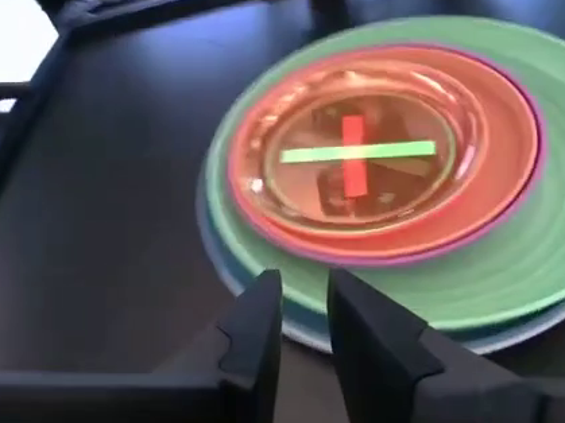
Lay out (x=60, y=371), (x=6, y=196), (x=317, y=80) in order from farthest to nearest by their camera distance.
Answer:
(x=6, y=196)
(x=317, y=80)
(x=60, y=371)

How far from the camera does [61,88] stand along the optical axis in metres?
0.517

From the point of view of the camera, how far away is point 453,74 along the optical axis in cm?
29.9

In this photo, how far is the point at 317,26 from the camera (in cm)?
46.3

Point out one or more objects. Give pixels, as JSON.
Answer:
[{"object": "clear reddish dish", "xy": [366, 159]}]

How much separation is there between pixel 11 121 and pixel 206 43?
0.238m

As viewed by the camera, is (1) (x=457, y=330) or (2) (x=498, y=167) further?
(2) (x=498, y=167)

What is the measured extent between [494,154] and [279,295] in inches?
8.16

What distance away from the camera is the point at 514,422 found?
0.041 meters

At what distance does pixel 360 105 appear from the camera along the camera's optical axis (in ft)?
1.036

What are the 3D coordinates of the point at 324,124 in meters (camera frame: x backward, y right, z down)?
(-0.316, 0.030, -0.063)

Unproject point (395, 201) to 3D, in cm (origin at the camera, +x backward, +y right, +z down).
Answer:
(-25.7, 6.5, -0.6)

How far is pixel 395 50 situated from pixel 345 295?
0.273m

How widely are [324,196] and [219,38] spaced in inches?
12.17

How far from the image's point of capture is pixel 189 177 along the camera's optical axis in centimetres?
36.2

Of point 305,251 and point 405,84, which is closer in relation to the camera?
point 305,251

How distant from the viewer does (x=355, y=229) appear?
24.3 cm

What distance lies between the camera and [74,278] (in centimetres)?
32.2
